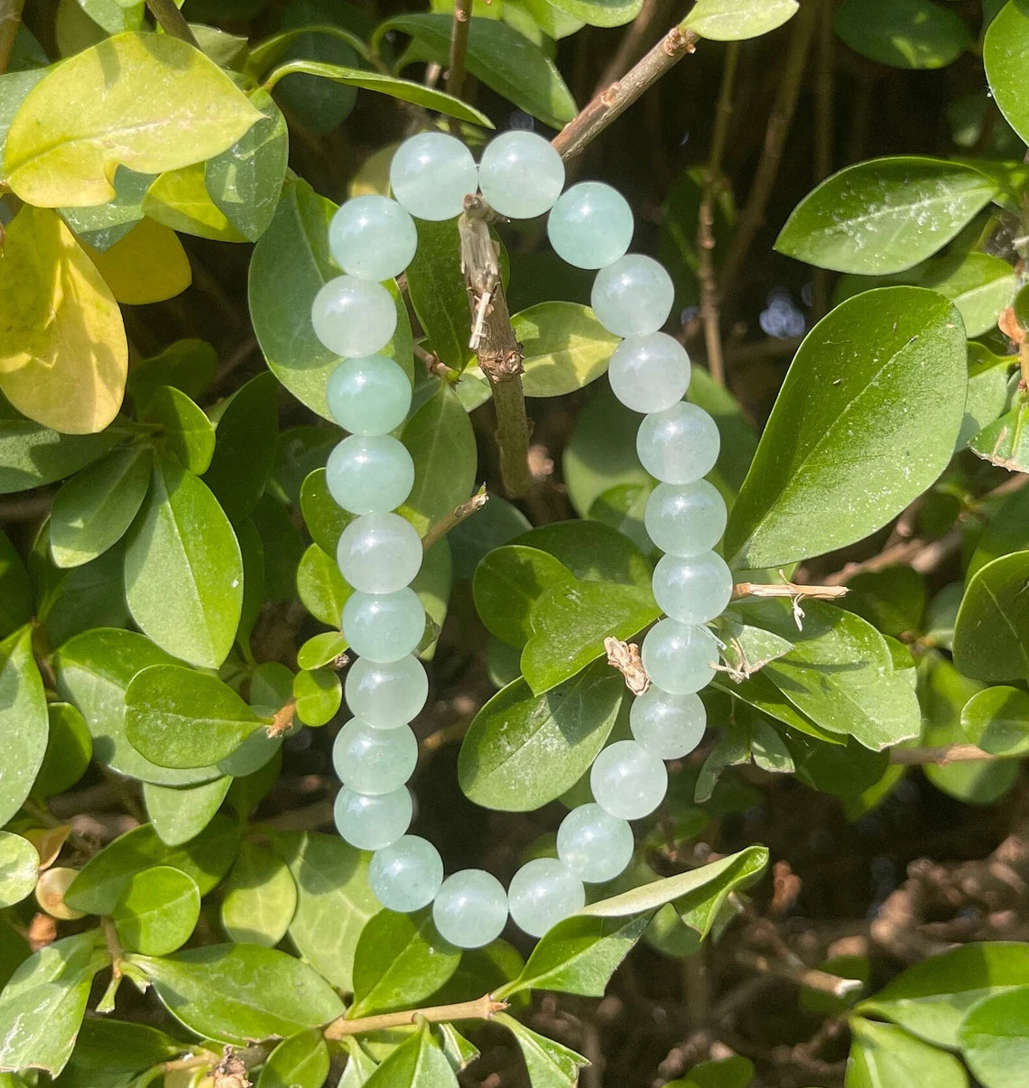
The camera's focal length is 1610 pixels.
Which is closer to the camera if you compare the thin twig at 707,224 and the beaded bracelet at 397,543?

the beaded bracelet

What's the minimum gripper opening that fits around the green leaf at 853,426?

about 18 millimeters

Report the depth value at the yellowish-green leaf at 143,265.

about 167 millimeters

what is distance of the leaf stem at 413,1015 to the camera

about 169 millimeters

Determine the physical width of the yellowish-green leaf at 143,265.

about 10 millimeters

